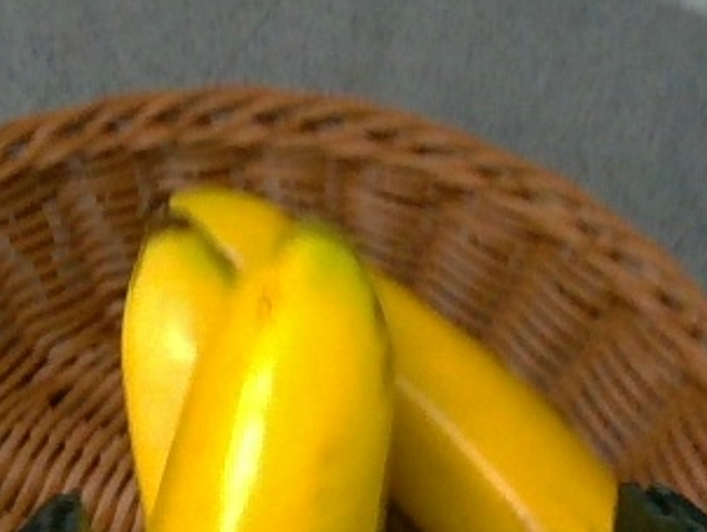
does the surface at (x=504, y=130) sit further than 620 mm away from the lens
No.
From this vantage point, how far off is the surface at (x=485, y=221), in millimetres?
It's roughly 248 mm from the lens.
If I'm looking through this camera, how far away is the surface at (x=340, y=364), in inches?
That's 6.6 in.
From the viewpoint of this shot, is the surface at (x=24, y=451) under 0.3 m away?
Yes.
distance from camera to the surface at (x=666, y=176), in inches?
Somewhere near 13.8 in.
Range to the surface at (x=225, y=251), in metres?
The depth is 0.218 m.
